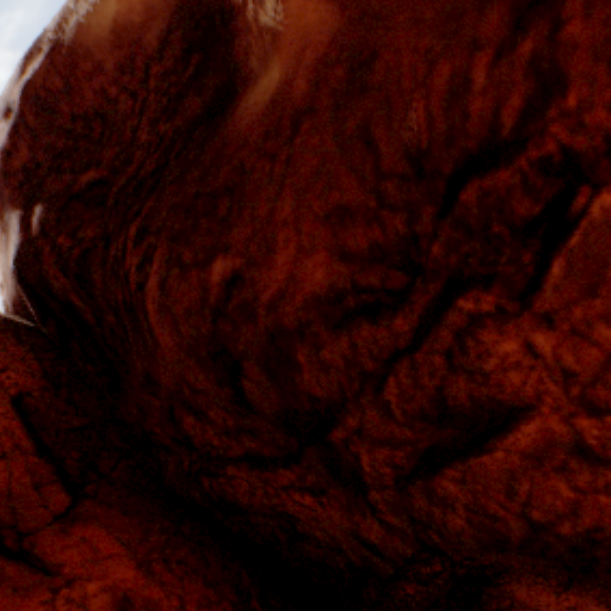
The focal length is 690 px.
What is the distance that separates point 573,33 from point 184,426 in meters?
7.22

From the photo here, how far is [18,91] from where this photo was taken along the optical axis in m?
12.8

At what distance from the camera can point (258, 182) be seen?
8.90 metres

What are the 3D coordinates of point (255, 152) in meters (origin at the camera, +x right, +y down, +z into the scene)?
(-0.59, -1.81, 9.03)

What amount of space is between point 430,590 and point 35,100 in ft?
33.0

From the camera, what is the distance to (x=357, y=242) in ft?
26.0

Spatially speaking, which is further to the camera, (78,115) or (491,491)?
(78,115)

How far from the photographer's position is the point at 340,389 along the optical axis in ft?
27.2

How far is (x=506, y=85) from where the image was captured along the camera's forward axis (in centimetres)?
674

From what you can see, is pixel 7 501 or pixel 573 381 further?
pixel 7 501

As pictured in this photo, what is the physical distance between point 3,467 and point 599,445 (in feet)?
26.0

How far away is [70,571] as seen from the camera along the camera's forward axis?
864cm

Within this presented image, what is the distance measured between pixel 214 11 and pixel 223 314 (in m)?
4.01

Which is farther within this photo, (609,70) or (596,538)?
(596,538)

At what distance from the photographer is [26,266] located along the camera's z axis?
12.1m

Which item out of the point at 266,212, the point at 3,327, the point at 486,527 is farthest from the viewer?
the point at 3,327

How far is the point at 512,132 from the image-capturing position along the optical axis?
6.64 m

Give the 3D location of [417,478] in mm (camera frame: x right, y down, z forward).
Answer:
(1374, 2122, 8107)

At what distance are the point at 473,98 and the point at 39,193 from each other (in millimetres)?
8078

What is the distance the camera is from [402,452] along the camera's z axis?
805 cm

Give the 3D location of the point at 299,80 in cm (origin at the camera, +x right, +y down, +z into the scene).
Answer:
(-5, -248, 849)

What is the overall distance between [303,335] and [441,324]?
190 centimetres

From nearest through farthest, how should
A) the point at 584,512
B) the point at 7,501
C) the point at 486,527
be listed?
the point at 584,512 < the point at 486,527 < the point at 7,501
